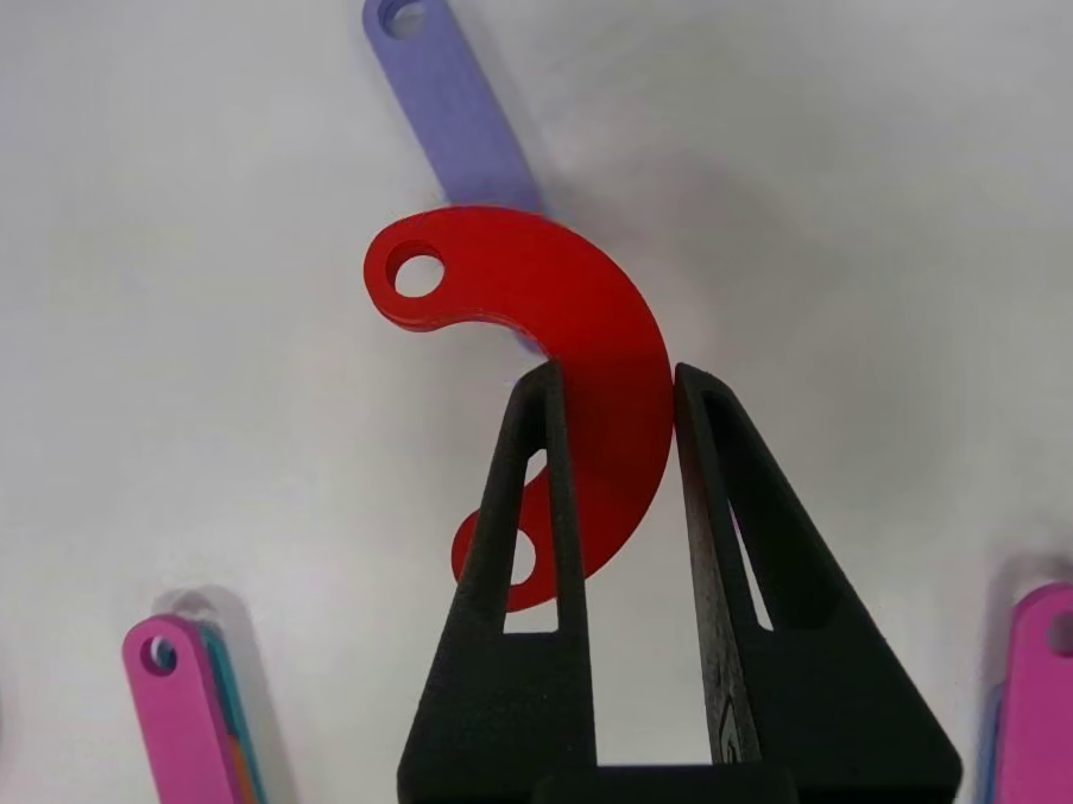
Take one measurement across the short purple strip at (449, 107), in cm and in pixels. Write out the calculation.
Physical size ≈ 1.9 cm
Opposite edges: (410, 126), (491, 87)
Size in the image = √((491 − 410)² + (126 − 87)²) = 90 px
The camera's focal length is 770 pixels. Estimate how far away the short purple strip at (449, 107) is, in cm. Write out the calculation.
Distance = focal length × physical size / size in the image = 770 × 1.9 / 90 = 16.3 cm
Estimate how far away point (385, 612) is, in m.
0.180
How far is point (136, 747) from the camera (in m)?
0.193
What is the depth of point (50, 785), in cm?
19.8
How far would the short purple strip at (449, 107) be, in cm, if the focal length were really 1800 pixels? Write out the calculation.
Distance = focal length × physical size / size in the image = 1800 × 1.9 / 90 = 38.0 cm
